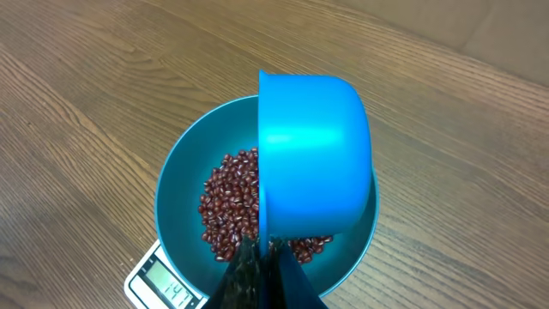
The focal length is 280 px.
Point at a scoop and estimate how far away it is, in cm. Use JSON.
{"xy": [313, 131], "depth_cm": 10.8}
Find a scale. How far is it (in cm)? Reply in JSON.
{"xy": [157, 290], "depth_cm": 26.3}
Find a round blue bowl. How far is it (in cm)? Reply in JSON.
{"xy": [221, 133], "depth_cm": 26.1}
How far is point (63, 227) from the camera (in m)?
0.31
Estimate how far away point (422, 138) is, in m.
0.33
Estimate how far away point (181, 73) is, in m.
0.40
